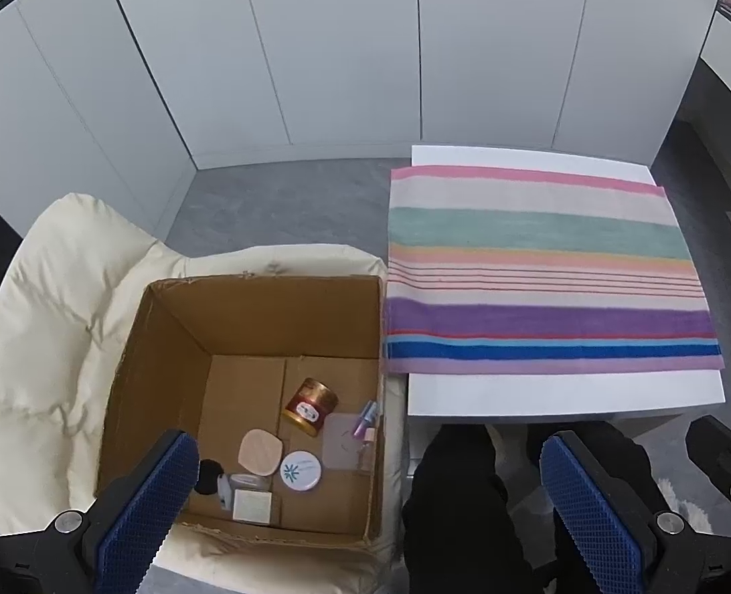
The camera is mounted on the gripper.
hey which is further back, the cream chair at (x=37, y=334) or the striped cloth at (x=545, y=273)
striped cloth
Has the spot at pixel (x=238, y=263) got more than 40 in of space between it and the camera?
no
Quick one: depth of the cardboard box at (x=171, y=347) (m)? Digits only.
0.525
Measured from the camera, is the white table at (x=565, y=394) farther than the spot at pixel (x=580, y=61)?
no
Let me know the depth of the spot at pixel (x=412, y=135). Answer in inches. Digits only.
53.1
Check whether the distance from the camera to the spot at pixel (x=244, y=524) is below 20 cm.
no
